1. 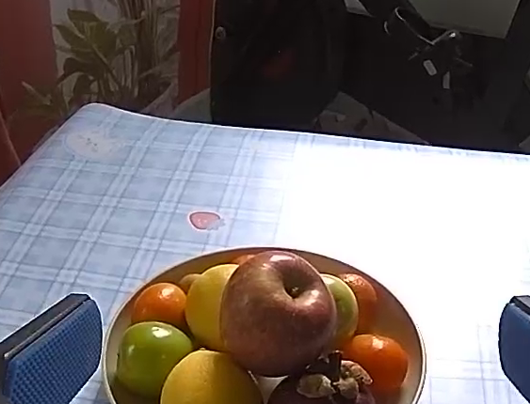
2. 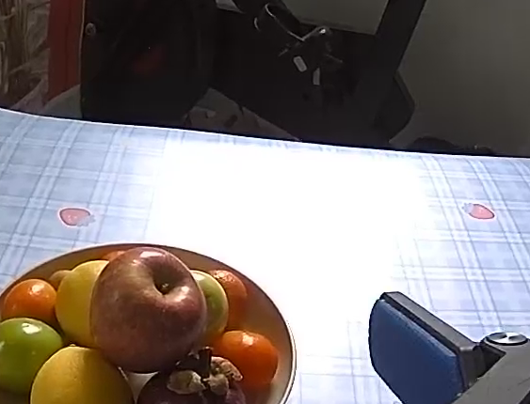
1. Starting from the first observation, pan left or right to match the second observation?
right
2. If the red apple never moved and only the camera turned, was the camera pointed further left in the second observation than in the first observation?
no
